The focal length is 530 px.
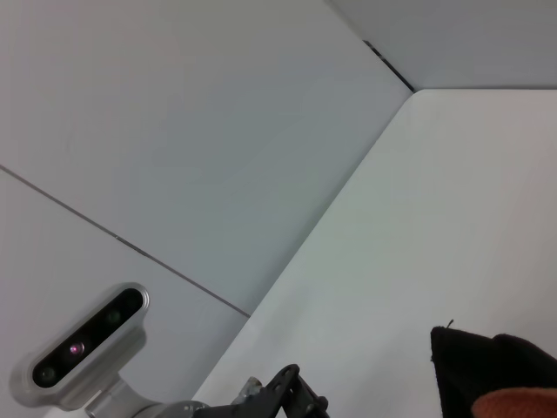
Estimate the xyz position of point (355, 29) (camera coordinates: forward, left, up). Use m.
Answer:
(0.700, -0.094, 0.239)

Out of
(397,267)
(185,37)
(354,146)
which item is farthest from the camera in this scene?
(354,146)

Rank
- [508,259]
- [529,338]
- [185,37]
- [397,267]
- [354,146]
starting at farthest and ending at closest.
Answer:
[354,146], [185,37], [397,267], [508,259], [529,338]

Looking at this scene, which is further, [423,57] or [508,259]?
[423,57]

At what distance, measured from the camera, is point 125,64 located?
614 millimetres

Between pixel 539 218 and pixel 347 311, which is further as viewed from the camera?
pixel 347 311

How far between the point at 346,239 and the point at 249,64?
0.826 feet

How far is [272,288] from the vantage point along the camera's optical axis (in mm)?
732

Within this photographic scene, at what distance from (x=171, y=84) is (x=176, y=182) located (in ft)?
0.40

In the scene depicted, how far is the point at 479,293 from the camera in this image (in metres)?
0.46

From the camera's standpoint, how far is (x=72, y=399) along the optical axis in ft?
0.84

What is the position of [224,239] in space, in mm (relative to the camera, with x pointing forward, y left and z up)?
(710, 81, -39)

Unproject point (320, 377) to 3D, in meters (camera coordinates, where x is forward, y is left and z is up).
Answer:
(0.554, -0.038, -0.175)

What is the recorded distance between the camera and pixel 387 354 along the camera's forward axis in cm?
49.8

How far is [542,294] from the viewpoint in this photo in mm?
410

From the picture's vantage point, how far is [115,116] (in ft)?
2.04

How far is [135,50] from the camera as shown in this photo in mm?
614

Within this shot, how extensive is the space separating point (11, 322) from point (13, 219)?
12.7cm

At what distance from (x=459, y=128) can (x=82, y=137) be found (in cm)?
43.8

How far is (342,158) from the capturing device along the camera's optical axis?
748 millimetres

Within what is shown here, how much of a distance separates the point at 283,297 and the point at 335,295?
10.7cm

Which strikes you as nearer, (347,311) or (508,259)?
(508,259)

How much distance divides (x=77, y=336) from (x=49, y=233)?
42.2 centimetres
